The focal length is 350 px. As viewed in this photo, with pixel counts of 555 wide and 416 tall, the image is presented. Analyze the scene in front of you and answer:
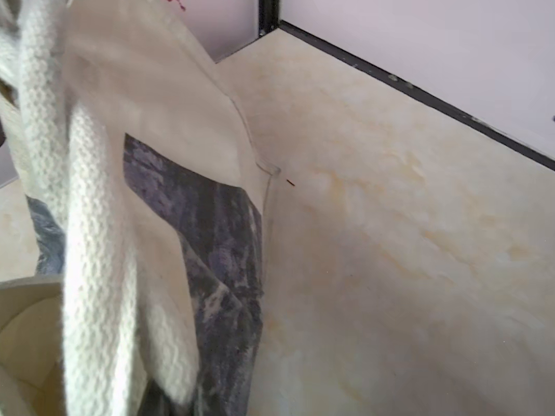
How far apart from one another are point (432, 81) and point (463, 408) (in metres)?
0.401

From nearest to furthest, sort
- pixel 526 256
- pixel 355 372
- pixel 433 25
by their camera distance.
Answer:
pixel 355 372 < pixel 526 256 < pixel 433 25

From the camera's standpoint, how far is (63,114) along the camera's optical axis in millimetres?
77

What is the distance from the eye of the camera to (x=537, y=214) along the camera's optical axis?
17.89 inches

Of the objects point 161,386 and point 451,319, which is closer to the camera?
point 161,386

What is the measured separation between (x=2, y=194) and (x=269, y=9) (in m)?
0.569

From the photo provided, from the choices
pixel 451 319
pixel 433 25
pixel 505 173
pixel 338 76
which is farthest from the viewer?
pixel 338 76

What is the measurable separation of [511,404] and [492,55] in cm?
36.7

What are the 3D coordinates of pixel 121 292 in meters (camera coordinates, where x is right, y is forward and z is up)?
(-0.035, 0.073, -0.018)

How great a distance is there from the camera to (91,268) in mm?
69

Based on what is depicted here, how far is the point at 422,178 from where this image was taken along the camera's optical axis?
0.476 metres

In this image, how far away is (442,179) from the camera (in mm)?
476

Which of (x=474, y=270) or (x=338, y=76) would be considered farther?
(x=338, y=76)

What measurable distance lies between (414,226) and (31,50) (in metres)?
0.420

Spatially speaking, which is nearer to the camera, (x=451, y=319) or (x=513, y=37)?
(x=451, y=319)

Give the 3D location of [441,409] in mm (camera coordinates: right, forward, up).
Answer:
(125, 341, -153)

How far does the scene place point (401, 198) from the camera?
1.502 feet

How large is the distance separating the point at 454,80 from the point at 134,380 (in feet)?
1.904

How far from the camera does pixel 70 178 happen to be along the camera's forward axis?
74 mm

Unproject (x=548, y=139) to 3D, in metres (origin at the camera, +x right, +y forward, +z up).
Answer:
(0.304, 0.514, 0.078)

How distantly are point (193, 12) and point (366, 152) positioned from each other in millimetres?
370

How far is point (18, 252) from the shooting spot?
0.381 metres

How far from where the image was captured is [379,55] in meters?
0.605
